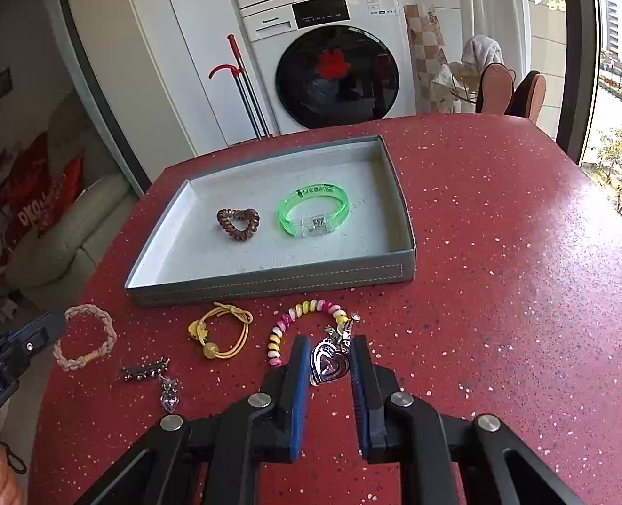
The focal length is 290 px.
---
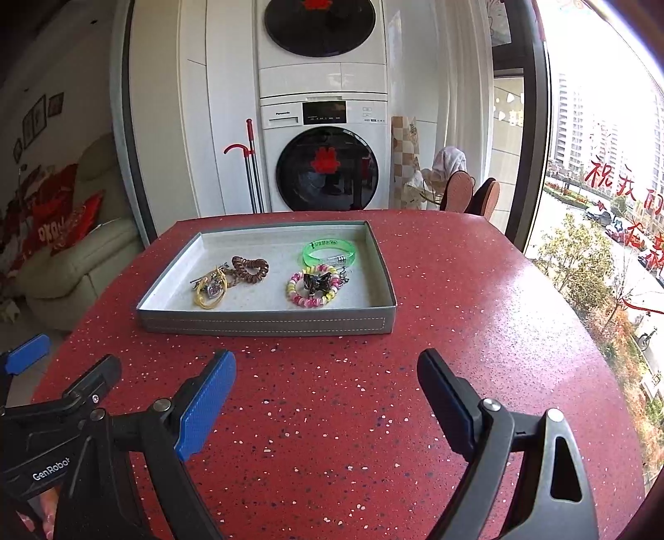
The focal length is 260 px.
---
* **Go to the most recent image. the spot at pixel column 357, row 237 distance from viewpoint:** 41.2 centimeters.
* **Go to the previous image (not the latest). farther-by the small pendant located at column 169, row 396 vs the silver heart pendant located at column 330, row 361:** 8.2 centimeters.
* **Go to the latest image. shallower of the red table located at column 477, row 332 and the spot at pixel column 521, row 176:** The red table located at column 477, row 332.
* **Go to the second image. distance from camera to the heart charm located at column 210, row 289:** 30.8 centimeters.
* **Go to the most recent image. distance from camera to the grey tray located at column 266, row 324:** 24.3 centimeters.
